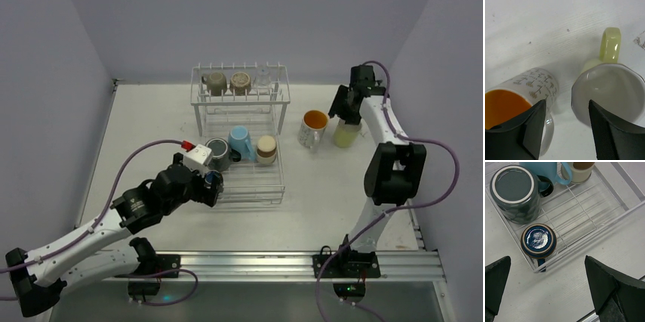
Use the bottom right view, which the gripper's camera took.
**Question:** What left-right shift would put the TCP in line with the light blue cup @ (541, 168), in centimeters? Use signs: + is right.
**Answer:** -1.3

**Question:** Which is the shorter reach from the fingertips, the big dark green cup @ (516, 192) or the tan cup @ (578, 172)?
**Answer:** big dark green cup

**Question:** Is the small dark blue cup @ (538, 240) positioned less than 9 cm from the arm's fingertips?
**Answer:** yes

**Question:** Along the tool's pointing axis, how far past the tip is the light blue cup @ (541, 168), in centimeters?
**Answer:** 18.2

